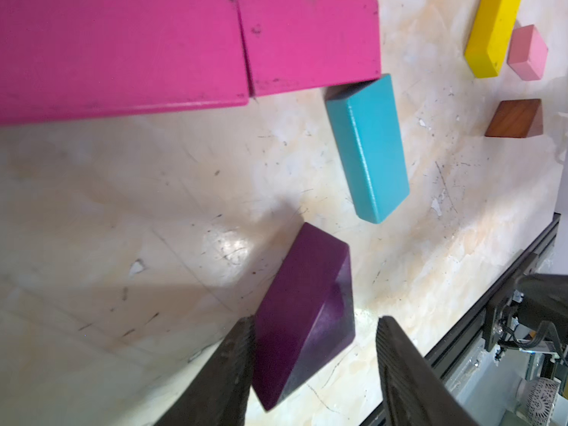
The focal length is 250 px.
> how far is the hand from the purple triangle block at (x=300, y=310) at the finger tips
9 mm
